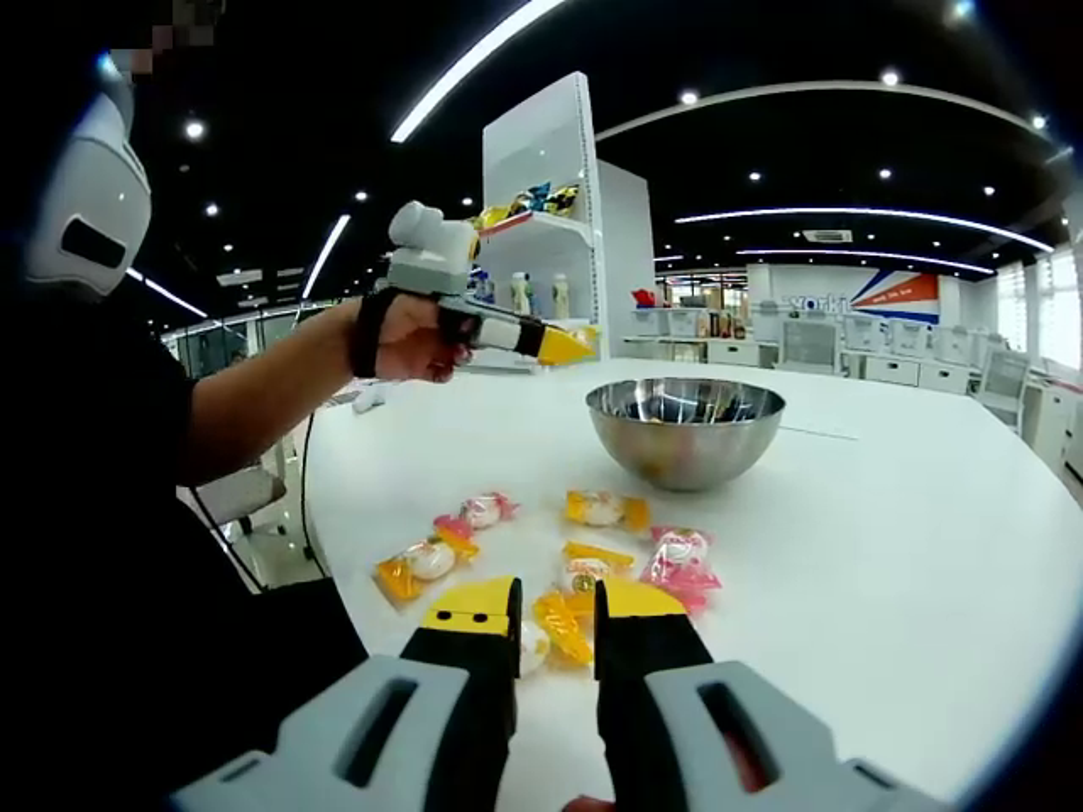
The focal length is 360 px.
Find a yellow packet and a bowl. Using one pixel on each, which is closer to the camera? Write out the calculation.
Yellow packet: pixel (599, 508), depth ~ 28.1 cm
Bowl: pixel (679, 432), depth ~ 25.3 cm
Compare the depths: 25.3 < 28.1
Closer to the camera: bowl
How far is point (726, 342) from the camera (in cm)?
229.3
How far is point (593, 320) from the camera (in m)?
1.33
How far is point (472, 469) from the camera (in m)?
0.42
